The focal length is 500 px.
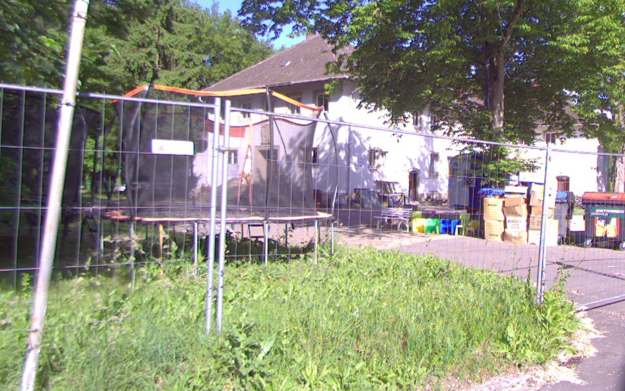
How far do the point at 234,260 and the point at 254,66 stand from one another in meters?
31.0

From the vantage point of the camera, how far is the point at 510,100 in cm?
1706

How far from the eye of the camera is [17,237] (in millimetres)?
10646

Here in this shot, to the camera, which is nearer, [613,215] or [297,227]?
[613,215]

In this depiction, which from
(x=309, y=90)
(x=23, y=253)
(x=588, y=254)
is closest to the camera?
(x=23, y=253)

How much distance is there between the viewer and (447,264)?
24.8ft

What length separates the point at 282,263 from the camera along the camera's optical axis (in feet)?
25.8

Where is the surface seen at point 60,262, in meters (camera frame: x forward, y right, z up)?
(8.21, -3.72, -0.96)

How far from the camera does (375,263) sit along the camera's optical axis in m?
7.58

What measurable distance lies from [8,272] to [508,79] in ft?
48.0

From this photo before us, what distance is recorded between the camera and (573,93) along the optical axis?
1433 cm

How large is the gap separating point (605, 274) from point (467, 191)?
13945 millimetres

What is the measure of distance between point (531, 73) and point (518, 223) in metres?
6.00

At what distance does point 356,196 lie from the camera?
31171mm

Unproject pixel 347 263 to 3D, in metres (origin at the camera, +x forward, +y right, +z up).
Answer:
(7.77, 0.55, -1.00)

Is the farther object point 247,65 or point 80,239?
point 247,65

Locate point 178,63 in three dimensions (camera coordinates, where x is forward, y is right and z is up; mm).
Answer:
(34641, -8663, 8383)

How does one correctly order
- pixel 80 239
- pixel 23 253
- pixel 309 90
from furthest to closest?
pixel 309 90
pixel 80 239
pixel 23 253

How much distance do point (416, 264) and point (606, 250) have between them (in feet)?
18.6

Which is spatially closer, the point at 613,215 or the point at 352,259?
the point at 352,259

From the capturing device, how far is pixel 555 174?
153ft

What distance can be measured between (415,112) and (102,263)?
31933mm

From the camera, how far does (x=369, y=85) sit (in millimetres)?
16544
